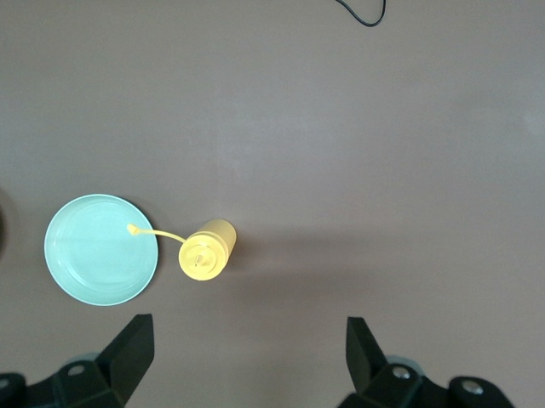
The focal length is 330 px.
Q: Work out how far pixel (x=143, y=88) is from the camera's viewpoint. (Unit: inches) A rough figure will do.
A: Maybe 23 in.
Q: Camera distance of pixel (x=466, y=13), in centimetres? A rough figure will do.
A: Roughly 56 cm from the viewpoint.
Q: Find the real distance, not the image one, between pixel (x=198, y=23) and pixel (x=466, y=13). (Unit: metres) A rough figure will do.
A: Just about 0.46 m.
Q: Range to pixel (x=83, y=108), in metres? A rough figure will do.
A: It's about 0.58 m away.
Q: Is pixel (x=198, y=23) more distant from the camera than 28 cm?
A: yes
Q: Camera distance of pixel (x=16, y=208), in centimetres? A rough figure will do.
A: I'd estimate 59 cm.
